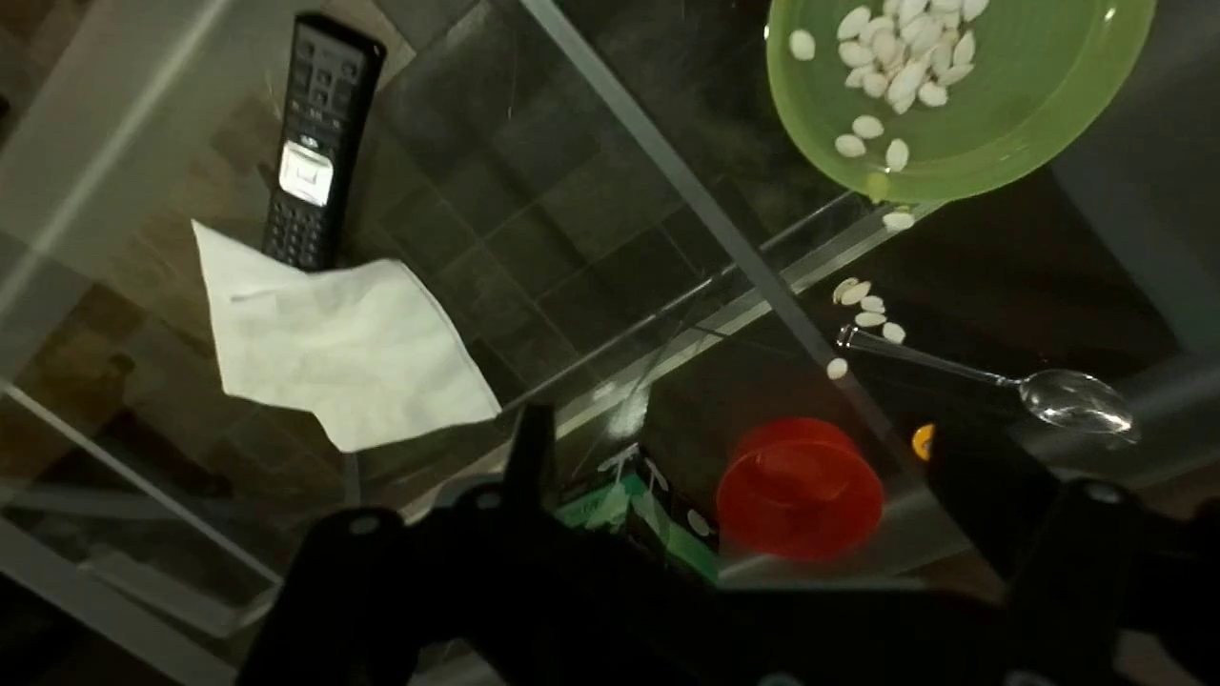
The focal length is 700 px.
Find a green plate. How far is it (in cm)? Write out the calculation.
Pixel: (1059, 86)
Opposite edges: (774, 102), (1109, 102)
Size in pixels = 1109 − 774 = 335 px
Actual size ≈ 17.5 cm
Distance = focal length × actual size / size in pixels = 700 × 17.5 / 335 = 36.6 cm
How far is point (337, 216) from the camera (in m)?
0.479
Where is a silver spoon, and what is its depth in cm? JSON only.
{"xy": [952, 364], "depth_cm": 49.6}
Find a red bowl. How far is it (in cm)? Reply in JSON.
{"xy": [800, 490], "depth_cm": 56.4}
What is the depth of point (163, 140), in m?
0.510
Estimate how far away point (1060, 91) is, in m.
0.373
